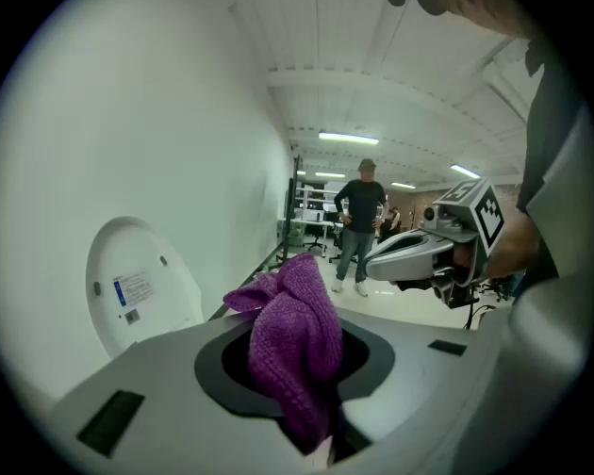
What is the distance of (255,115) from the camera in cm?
135.4

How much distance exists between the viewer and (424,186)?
4809 millimetres

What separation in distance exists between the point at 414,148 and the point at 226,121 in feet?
14.879

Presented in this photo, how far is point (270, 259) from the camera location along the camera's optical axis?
275.5 centimetres

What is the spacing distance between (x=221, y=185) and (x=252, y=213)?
2.360 ft

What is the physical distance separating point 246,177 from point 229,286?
116.4cm

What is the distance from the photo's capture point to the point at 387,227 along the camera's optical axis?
10.623 feet

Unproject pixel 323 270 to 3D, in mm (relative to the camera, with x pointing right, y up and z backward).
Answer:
(487, -609, -2526)

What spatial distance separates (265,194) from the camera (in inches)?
84.49

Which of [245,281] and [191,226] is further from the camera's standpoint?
[245,281]

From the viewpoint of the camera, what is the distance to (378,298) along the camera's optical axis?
173.1 cm

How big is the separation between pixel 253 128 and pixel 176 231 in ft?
4.669

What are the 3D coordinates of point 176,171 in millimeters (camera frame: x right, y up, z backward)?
(-648, 352, -590)

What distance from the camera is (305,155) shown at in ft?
14.813

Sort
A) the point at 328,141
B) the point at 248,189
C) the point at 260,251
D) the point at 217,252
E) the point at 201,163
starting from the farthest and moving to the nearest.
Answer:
the point at 328,141 > the point at 260,251 > the point at 248,189 > the point at 217,252 > the point at 201,163

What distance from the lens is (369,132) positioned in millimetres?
2735

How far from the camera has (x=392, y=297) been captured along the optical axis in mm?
1736

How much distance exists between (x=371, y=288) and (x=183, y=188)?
96.55 inches

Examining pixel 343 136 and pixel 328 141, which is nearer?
pixel 343 136

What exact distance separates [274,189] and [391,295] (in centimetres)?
267.9

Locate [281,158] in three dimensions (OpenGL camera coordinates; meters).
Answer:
(-0.337, 1.718, -2.853)

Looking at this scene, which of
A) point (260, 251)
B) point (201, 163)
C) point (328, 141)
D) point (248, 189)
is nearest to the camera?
point (201, 163)

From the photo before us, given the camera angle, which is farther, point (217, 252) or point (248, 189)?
point (248, 189)
